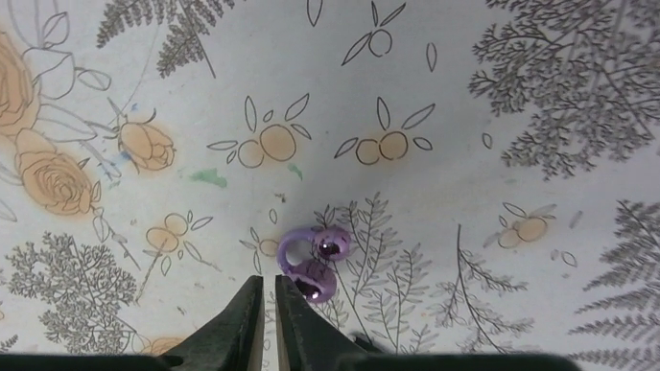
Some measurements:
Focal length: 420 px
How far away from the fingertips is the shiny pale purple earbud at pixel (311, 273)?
1.9 centimetres

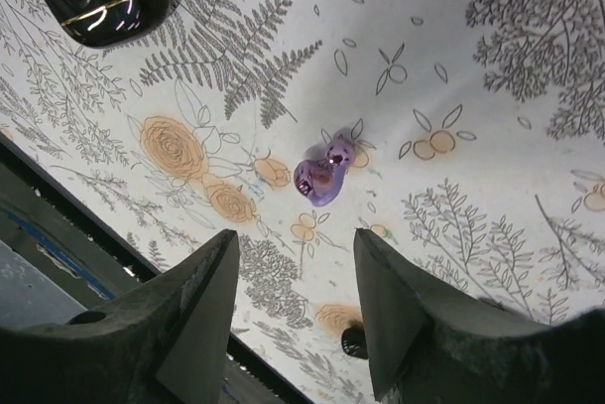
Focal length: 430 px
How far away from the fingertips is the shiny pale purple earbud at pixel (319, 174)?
3.9 centimetres

